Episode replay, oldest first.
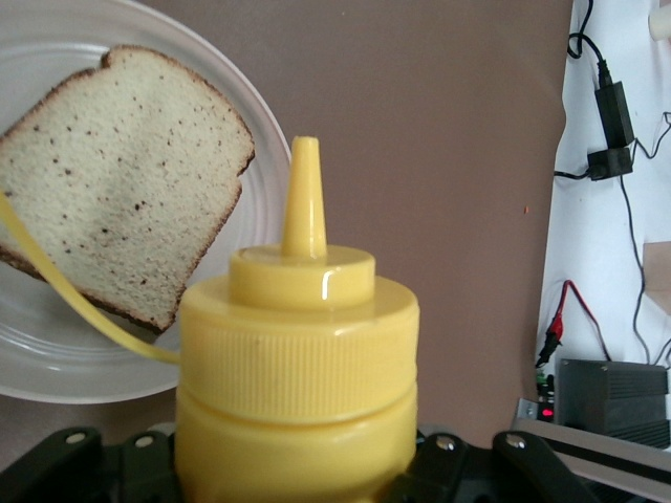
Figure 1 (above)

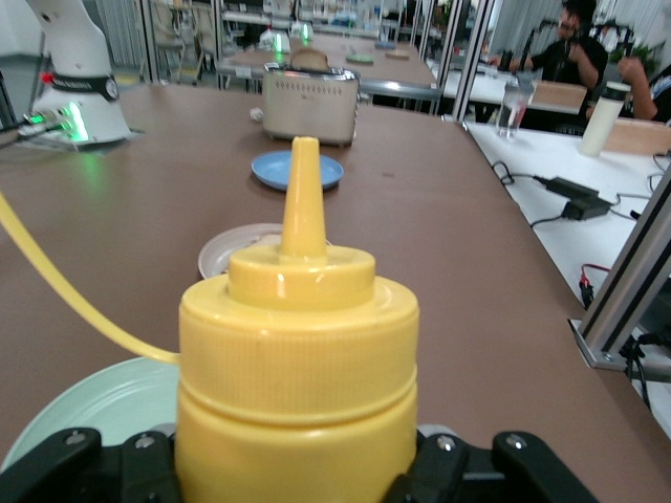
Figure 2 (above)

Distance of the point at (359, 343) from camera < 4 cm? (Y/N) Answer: N.
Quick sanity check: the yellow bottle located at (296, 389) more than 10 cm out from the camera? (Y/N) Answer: N.
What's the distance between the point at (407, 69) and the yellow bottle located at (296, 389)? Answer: About 279.4 cm apart.
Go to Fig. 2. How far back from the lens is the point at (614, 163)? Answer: 127.1 cm or so.
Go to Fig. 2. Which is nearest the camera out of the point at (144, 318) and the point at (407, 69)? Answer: The point at (144, 318), by the look of it.
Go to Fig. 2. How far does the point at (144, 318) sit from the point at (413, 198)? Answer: It's about 58.5 cm.
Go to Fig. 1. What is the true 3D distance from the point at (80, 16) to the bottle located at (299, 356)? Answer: ~21.3 cm
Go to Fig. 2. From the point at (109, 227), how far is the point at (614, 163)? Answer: Around 141.2 cm, point to point.
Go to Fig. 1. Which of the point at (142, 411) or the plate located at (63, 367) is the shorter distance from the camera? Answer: The plate located at (63, 367) is nearer.
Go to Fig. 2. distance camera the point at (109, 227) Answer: Roughly 64.9 cm from the viewpoint.
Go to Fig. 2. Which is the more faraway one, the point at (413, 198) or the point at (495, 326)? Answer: My answer is the point at (413, 198).
